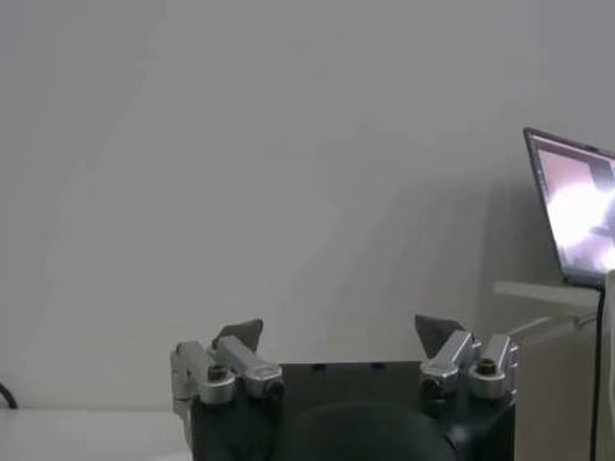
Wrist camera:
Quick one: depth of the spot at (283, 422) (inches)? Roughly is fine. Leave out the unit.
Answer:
5
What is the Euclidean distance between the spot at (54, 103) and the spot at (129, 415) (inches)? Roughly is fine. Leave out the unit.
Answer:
16
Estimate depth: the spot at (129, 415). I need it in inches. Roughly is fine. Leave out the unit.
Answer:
21
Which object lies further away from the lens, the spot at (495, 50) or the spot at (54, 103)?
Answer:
spot at (495, 50)
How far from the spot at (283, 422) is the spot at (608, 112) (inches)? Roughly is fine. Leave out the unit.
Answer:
35
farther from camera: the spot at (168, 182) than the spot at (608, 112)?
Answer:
nope
